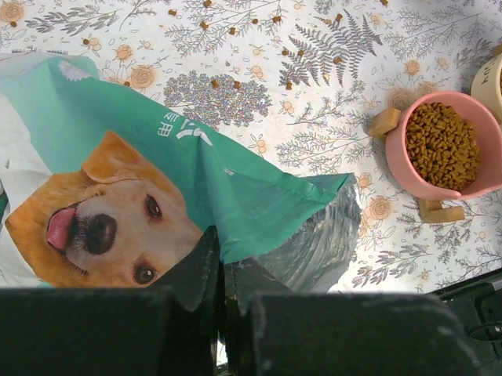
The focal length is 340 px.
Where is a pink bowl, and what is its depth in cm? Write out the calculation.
Pixel: (496, 176)
Edges: (391, 170), (499, 127)
Span in pixels = √((499 − 391)² + (170 − 127)²) = 116 px
Real span ≈ 13.1 cm
Depth = focal length × real span ÷ span in pixels = 340 × 13.1 ÷ 116 = 38.4 cm
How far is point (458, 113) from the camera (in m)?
0.408
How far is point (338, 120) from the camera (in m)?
0.427
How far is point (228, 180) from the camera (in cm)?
16.0
